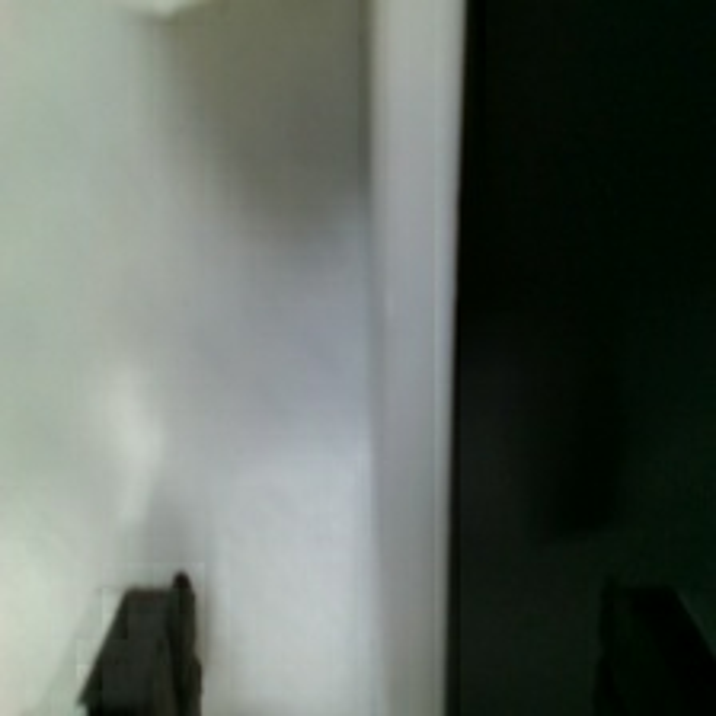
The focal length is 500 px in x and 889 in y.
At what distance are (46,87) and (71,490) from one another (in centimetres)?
3.6

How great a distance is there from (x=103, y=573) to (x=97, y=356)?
21 millimetres

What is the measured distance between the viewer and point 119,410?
80 mm

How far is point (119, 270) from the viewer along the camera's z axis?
7.5 cm

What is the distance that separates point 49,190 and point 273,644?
5.6 centimetres

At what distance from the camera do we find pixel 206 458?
8.4cm

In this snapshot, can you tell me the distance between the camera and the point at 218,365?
3.15 inches

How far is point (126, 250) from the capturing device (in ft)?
0.245

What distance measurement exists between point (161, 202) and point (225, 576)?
0.125 feet

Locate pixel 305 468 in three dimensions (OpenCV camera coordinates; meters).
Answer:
(-0.010, 0.011, 0.086)

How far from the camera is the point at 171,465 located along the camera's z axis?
8.3cm

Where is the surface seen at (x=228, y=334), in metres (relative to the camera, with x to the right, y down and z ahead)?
(-0.021, -0.002, 0.079)

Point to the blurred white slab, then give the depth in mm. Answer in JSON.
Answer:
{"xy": [225, 321], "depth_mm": 79}

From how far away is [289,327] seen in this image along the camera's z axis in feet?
0.262

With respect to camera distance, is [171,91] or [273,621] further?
[273,621]

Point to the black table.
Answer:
(576, 321)

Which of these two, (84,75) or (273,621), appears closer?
(84,75)

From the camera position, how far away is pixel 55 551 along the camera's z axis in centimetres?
8.5
